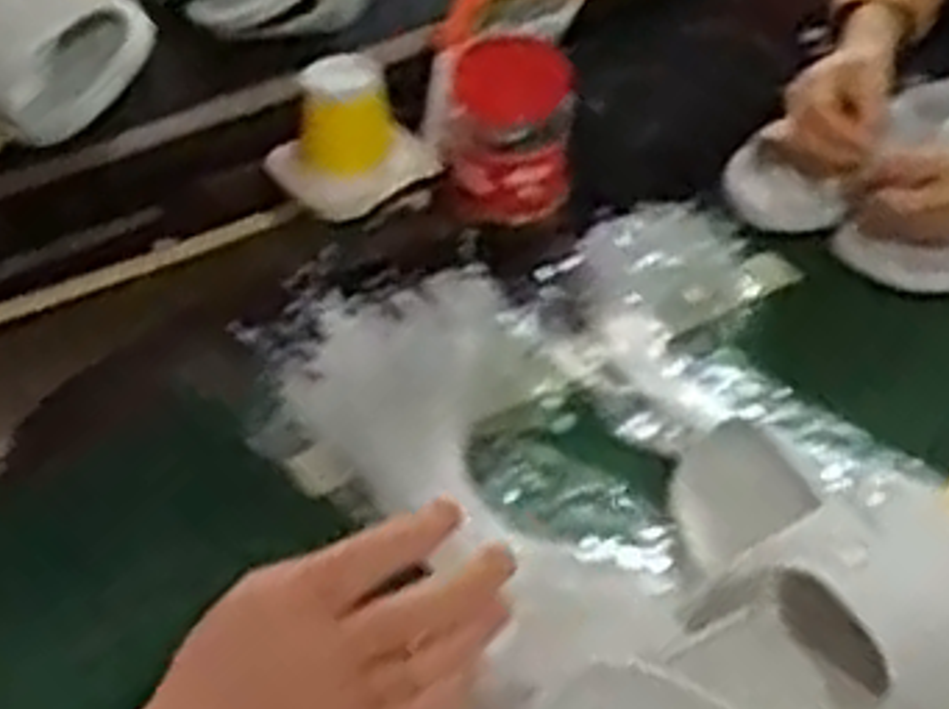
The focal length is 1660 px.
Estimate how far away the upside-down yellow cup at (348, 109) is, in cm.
122.1
